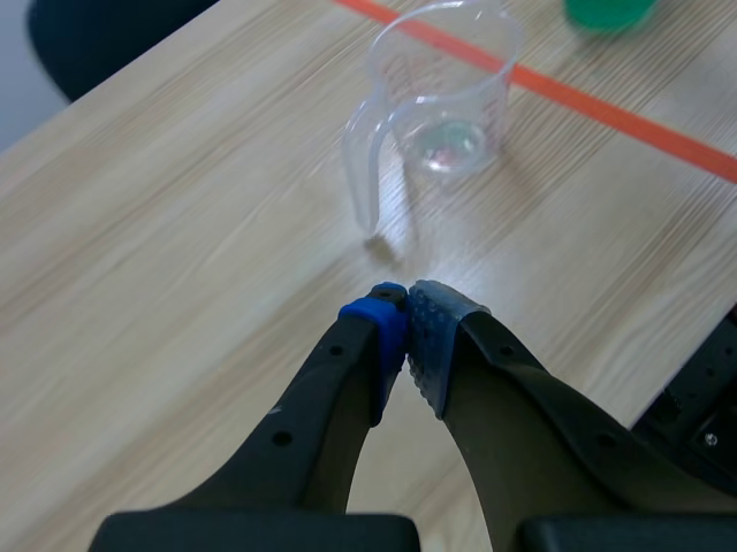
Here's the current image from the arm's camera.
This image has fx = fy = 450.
Prompt: Depth to the point at 468,200, please. Report lengths in m. Round it. Reply in plain English.
Response: The point at 468,200 sits 0.32 m from the camera.

Prompt: Is distance camera to the point at 428,261 smaller than 0.54 m?
Response: yes

Prompt: Give me the depth of the point at 419,130. Report lengths in m. Round it. Reply in plain English.
Response: Measured from the camera, the point at 419,130 is 0.27 m away.

Prompt: What distance is the point at 504,368 from the camera at? Report lengths in m. Round it. Reply in plain English.
Response: The point at 504,368 is at a depth of 0.08 m.

Prompt: What's the camera's distance to the point at 150,319? Report lengths in m. Round it. Reply in plain English.
Response: From where the picture was taken, the point at 150,319 is about 0.33 m away.

